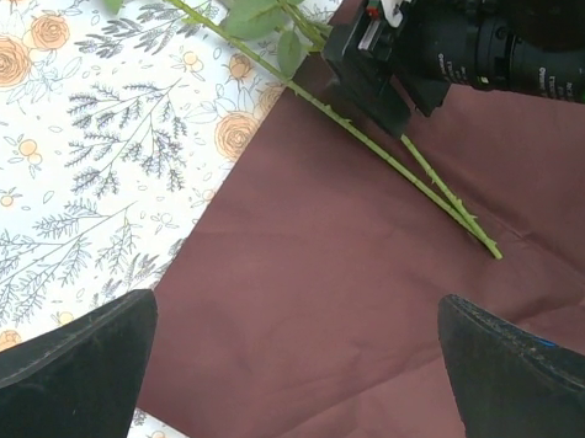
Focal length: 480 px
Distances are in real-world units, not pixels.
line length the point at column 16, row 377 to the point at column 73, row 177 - 315 mm.
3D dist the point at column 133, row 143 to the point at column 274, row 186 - 112 mm.
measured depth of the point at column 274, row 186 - 383 mm.
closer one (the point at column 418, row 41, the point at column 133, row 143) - The point at column 418, row 41.
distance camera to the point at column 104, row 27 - 374 mm.
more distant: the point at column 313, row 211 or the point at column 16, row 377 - The point at column 313, row 211.
